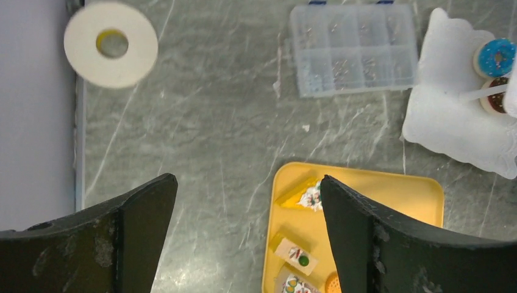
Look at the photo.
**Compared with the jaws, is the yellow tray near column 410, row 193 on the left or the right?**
right

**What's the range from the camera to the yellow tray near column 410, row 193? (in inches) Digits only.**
17.8

